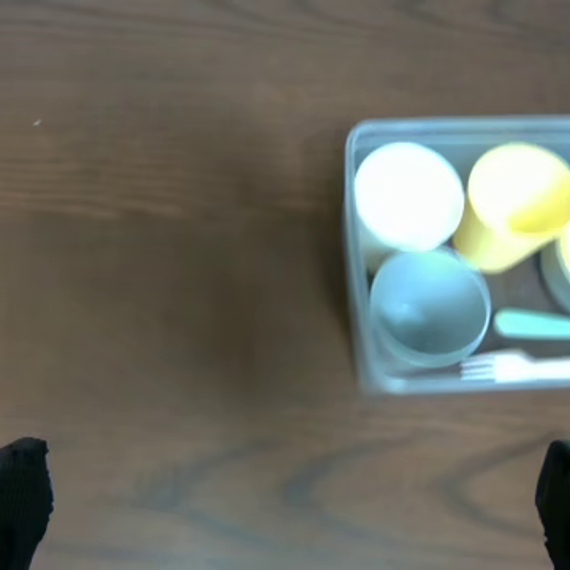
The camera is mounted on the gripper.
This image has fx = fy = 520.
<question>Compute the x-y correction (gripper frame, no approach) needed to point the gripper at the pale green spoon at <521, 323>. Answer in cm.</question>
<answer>18.5cm right; 13.4cm down.</answer>
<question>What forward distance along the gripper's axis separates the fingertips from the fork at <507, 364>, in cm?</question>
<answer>About 25.6cm.</answer>
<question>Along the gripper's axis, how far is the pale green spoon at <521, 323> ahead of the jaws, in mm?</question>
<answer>About 282mm.</answer>
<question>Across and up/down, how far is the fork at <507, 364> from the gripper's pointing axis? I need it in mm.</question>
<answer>168mm right; 155mm down.</answer>
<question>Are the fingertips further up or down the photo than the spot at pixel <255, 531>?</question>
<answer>Up.</answer>
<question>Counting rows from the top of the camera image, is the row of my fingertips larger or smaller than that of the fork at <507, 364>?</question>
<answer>Larger.</answer>
